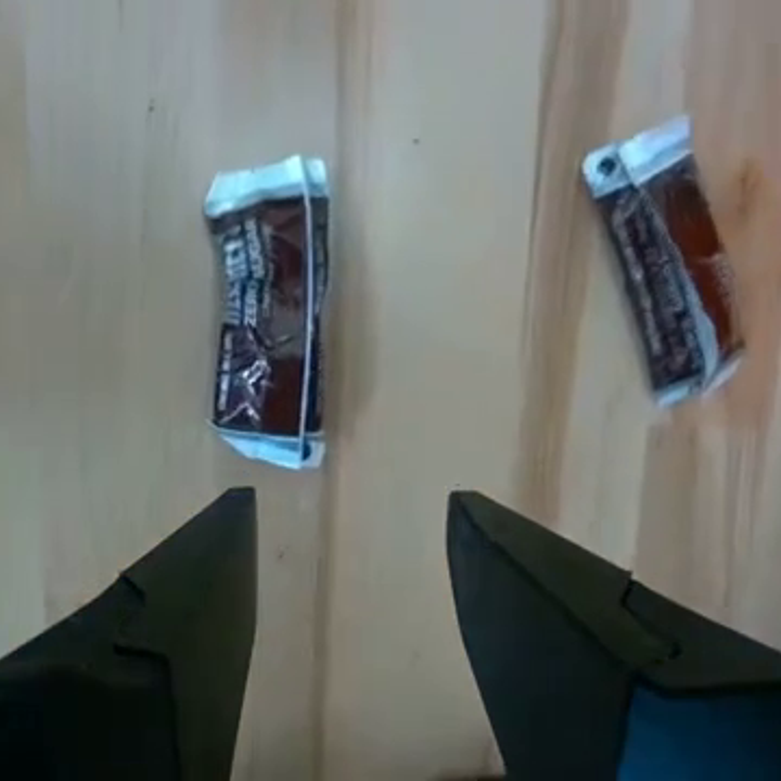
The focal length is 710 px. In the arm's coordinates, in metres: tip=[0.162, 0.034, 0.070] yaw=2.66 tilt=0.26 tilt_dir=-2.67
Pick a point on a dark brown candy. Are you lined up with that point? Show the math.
Dark brown candy: at (267, 315)
Spot straight below the gripper: (293, 437)
Offset right in the picture: about -0.005 m
Offset up in the picture: about 0.030 m
Picture right, in the arm's axes = (cos(yaw), sin(yaw)) = (cos(2.66), sin(2.66)) = (-0.886, 0.463)
Picture up, in the arm's axes = (-sin(yaw), cos(yaw)) = (-0.463, -0.886)
Move = offset right * picture right + offset up * picture up = -0.005 * (-0.886, 0.463) + 0.030 * (-0.463, -0.886) = (-0.009, -0.029) m
Goal = tip + move = (0.162, 0.034) + (-0.009, -0.029) = (0.153, 0.005) m
Distance to move = sqrt((-0.009)^2 + (-0.029)^2) = 0.030 m
Lined up (within 0.02 m)? 0.030 >= 0.02, so no
